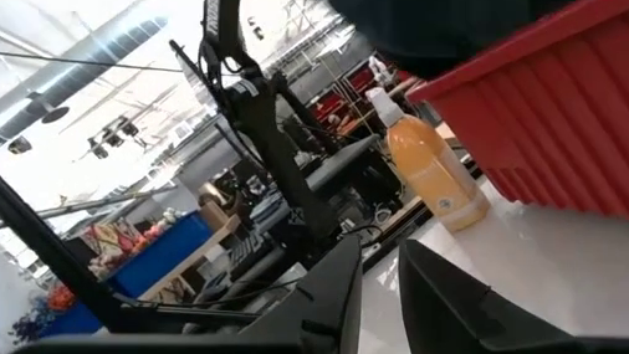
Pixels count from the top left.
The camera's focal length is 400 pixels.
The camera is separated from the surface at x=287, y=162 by 706 mm.
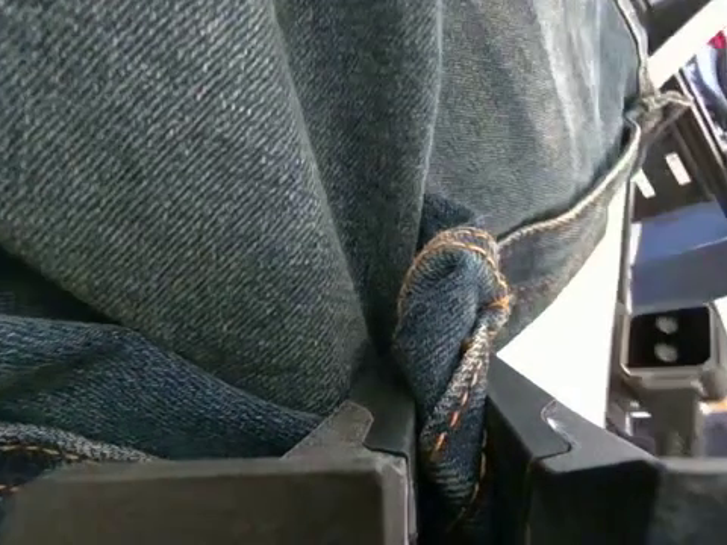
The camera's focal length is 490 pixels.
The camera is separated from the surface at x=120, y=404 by 92 mm.
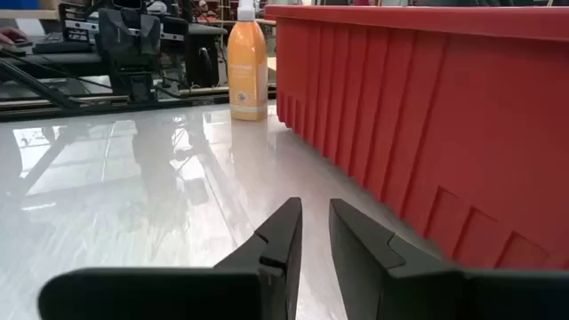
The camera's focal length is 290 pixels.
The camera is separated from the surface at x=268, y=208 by 316 mm.
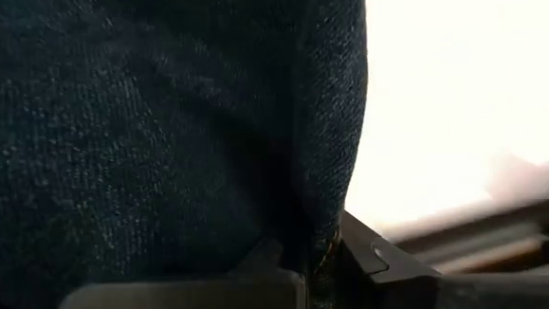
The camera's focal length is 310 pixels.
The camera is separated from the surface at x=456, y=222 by 217 mm.
